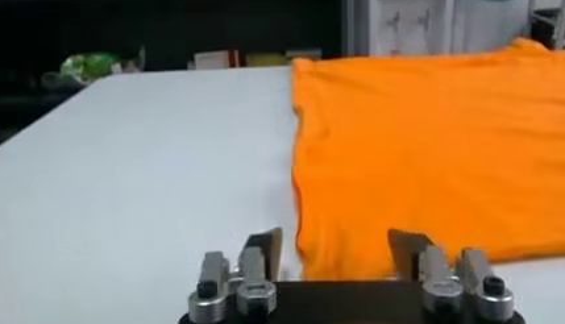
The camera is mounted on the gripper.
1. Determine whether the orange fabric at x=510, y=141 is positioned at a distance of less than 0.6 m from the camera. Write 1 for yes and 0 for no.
1
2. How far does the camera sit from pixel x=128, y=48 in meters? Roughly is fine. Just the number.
1.85
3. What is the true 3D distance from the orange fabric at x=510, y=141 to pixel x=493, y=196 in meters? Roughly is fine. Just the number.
0.09
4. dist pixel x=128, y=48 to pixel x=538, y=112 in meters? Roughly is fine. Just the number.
1.76
